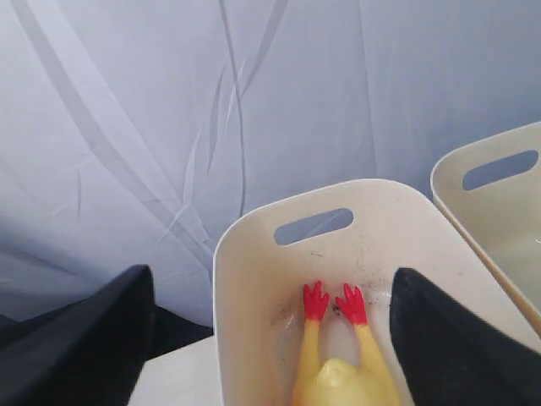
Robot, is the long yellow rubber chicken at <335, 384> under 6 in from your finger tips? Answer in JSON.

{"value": false}

